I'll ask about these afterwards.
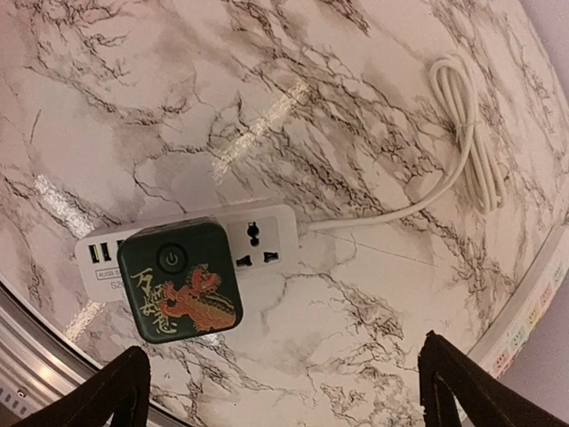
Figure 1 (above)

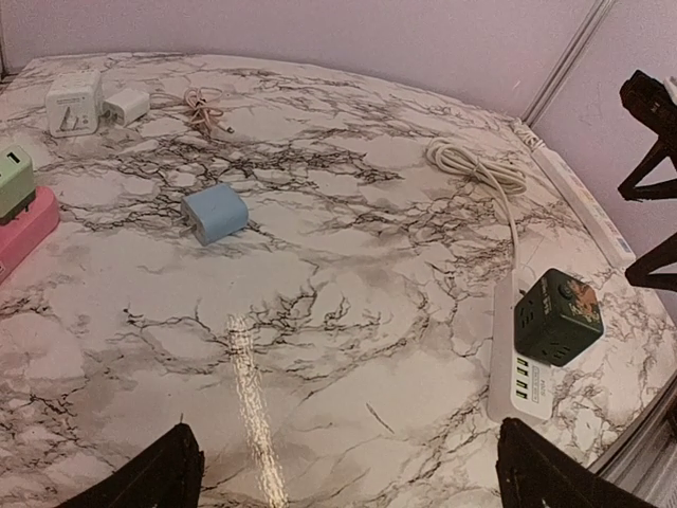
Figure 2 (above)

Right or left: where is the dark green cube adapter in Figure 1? left
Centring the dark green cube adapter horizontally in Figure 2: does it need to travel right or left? left
